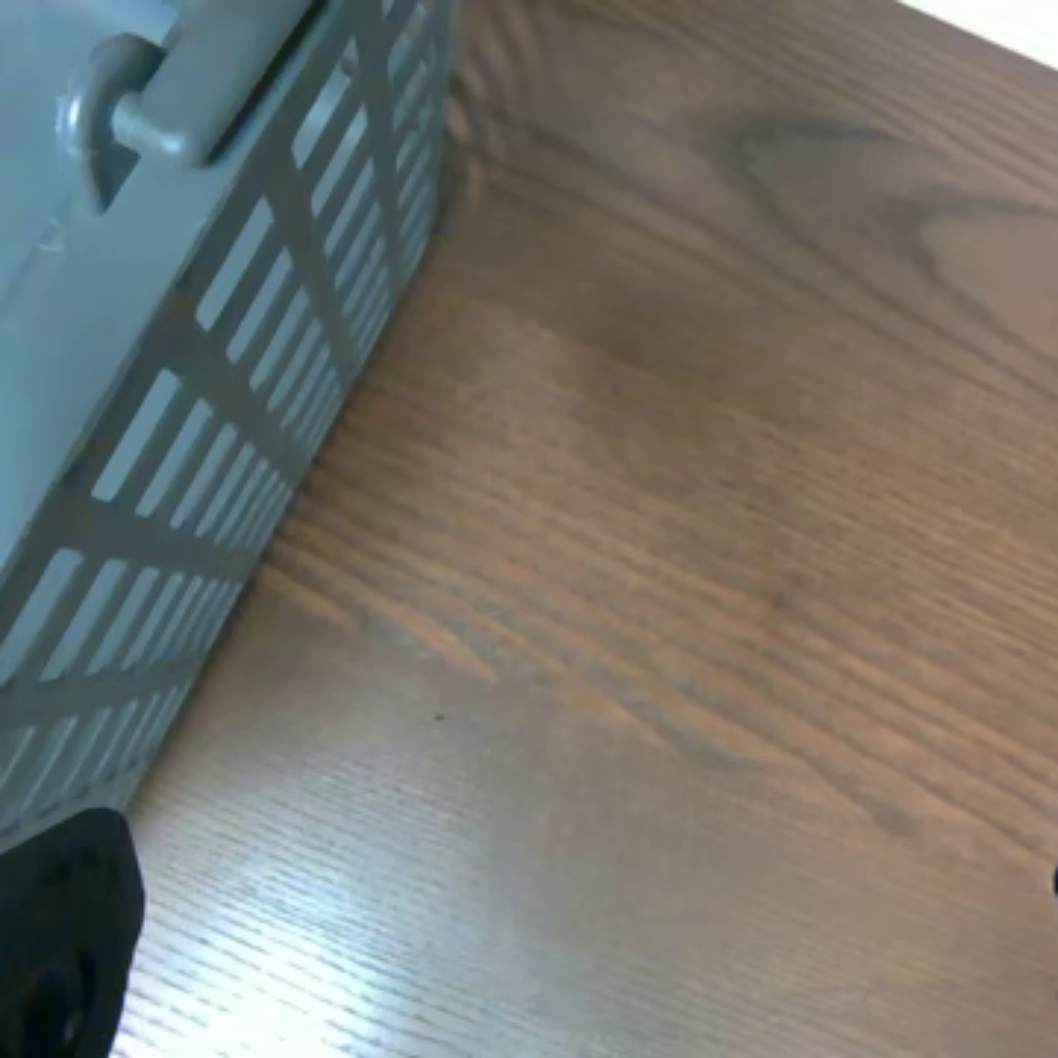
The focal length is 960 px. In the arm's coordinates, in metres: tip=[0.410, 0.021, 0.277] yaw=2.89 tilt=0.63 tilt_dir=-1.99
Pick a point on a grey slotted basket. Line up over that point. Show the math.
Grey slotted basket: pixel (104, 539)
Where the gripper would land: (501, 735)
Error right in the picture ≈ -0.081 m
Error up in the picture ≈ 0.044 m
Picture right, in the arm's axes = (cos(yaw), sin(yaw)) = (cos(2.89), sin(2.89)) = (-0.969, 0.249)
Picture up, in the arm's axes = (-sin(yaw), cos(yaw)) = (-0.249, -0.969)
Move = error right * picture right + error up * picture up = -0.081 * (-0.969, 0.249) + 0.044 * (-0.249, -0.969) = (0.068, -0.063) m
New position = tip + move = (0.410, 0.021) + (0.068, -0.063) = (0.478, -0.042) m
Length of the move = sqrt(0.068^2 + (-0.063)^2) = 0.093 m
Lined up already (within 0.02 m)? 0.093 >= 0.02, so no
